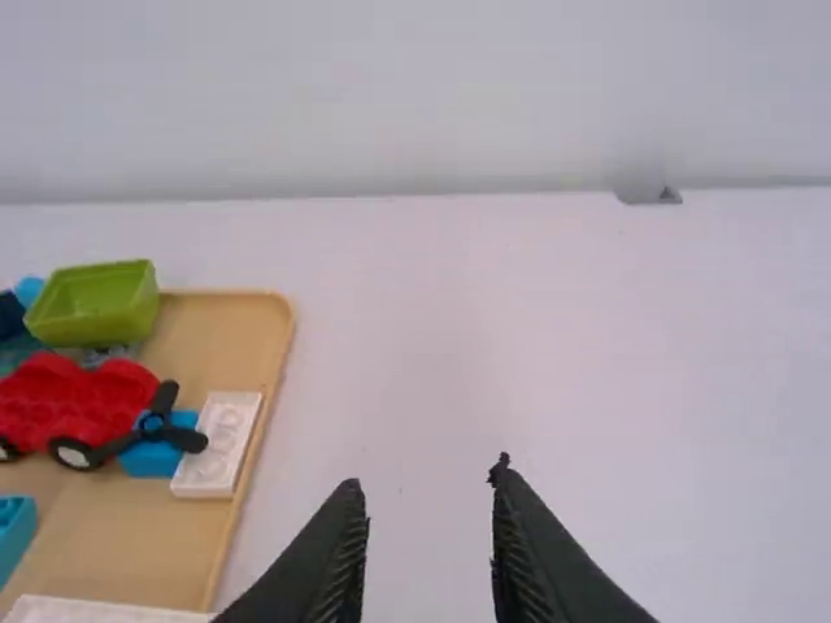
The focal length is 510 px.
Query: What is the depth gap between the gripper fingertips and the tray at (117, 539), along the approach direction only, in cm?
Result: 10.4 centimeters.
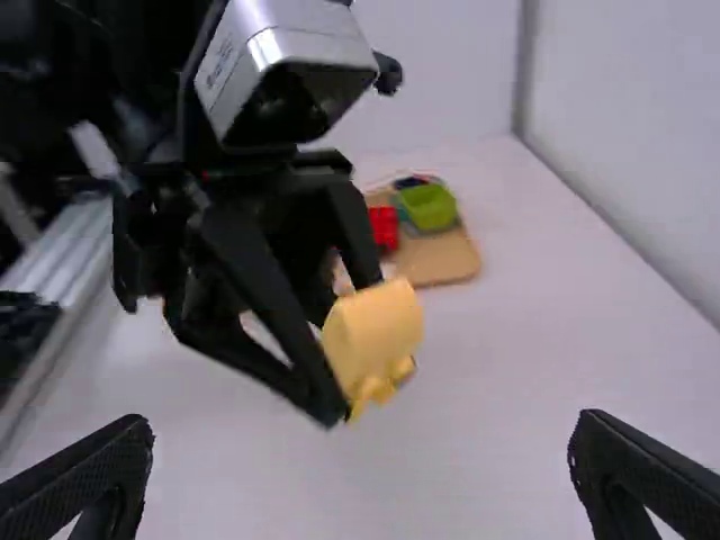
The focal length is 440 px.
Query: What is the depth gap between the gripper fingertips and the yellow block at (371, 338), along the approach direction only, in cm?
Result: 4.6 centimeters.
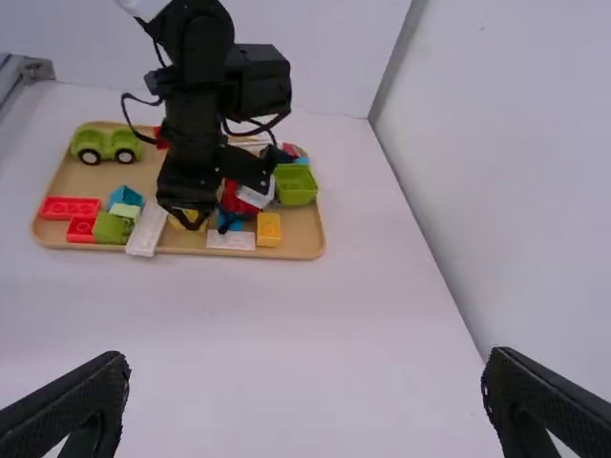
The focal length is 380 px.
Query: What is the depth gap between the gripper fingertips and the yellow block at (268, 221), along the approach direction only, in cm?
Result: 41.5 centimeters.
